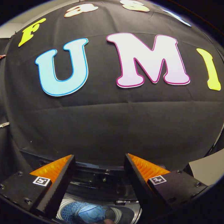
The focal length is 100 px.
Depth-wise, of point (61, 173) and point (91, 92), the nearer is point (61, 173).
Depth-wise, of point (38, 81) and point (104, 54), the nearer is point (104, 54).
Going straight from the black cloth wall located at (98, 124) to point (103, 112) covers 74mm.
